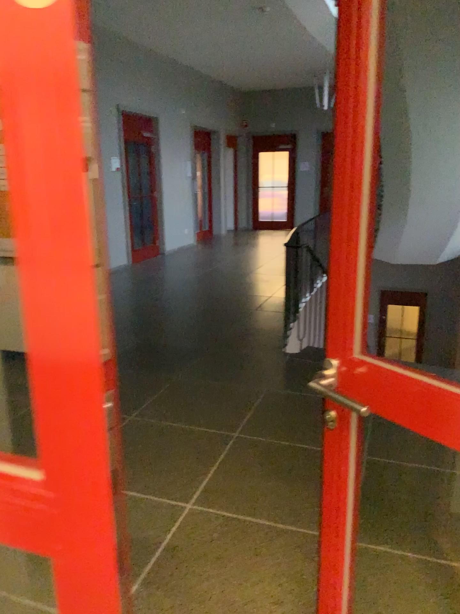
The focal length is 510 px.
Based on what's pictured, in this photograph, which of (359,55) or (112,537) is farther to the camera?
(359,55)

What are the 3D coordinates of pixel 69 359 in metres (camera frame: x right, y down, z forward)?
(-0.16, 0.06, 0.52)

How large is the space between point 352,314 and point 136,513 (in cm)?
161

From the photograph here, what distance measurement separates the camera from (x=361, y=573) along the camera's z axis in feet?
6.22

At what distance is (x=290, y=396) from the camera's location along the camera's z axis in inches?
136

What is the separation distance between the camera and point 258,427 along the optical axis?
3012 mm

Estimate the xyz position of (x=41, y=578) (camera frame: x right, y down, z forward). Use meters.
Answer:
(-0.67, 0.99, 1.82)

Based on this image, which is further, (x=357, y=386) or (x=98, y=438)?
(x=357, y=386)

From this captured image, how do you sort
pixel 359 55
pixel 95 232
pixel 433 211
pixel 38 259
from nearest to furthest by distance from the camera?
pixel 38 259 < pixel 95 232 < pixel 359 55 < pixel 433 211

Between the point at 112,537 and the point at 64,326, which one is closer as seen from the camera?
the point at 64,326

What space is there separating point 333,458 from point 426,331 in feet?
3.42

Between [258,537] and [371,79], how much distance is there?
180 centimetres

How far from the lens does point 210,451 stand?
2746 mm

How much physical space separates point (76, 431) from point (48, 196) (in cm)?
25

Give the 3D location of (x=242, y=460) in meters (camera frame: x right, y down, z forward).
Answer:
(0.07, 0.83, 2.65)

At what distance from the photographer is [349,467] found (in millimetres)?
1123

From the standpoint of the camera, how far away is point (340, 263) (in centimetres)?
100

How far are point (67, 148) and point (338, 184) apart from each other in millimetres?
613

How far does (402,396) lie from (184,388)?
275 centimetres

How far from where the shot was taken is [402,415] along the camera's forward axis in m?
0.93

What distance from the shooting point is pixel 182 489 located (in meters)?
2.39

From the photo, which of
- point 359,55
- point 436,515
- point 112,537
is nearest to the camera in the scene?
point 112,537

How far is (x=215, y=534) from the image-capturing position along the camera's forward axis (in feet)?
6.89
